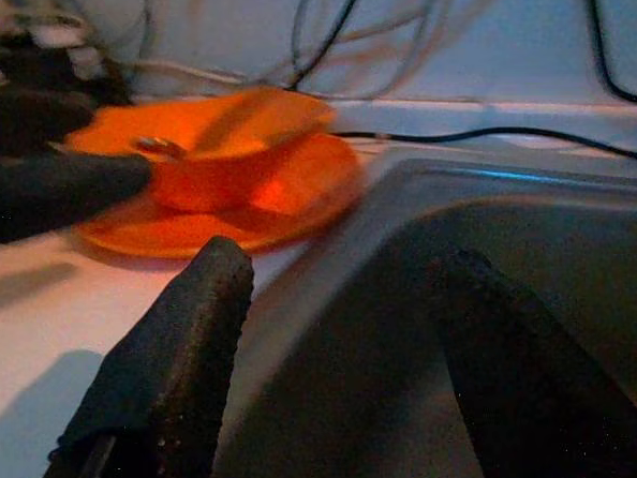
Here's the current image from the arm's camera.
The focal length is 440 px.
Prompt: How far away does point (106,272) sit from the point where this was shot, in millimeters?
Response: 254 mm

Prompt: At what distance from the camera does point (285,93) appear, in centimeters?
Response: 36.2 cm

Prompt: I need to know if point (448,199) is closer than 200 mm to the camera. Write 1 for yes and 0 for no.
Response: 0

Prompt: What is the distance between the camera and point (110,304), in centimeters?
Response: 22.6 cm

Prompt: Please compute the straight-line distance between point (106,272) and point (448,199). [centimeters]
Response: 22.9 cm

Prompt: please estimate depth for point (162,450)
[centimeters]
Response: 5.7 cm

